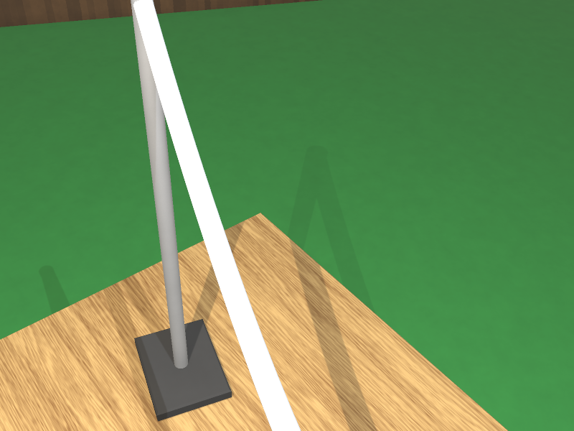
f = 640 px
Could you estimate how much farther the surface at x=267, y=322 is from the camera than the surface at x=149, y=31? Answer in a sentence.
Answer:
The gap is 0.35 meters.
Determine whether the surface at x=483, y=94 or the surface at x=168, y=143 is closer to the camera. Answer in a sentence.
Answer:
It's the surface at x=168, y=143.
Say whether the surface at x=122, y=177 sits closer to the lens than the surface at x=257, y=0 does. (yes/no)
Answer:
yes
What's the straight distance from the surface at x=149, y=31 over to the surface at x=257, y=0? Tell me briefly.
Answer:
Just about 3.02 meters.
